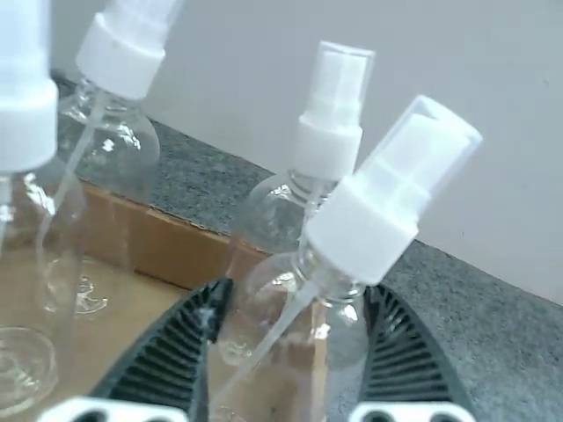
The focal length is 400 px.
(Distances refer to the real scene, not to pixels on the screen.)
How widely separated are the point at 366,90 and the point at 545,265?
22.4 cm

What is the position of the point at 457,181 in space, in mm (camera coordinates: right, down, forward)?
(136, -25, 325)

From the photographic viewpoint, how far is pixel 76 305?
0.592ft

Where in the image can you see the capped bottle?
(283,330)

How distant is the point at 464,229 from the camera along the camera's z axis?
346 mm

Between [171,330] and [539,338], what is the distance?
0.318m

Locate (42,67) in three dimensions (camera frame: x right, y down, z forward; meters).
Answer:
(-0.054, -0.032, 0.087)

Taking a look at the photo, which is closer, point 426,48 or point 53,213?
point 53,213

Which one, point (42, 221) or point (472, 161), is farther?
point (472, 161)

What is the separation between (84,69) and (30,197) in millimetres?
45

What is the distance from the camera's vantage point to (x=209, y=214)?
0.267m

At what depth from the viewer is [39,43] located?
83mm

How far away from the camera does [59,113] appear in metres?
0.135

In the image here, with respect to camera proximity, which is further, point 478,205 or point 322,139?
point 478,205

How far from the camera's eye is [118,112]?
133 millimetres

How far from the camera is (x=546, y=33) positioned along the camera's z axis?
0.263 m

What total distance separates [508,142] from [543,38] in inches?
2.93

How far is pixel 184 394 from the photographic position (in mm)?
84
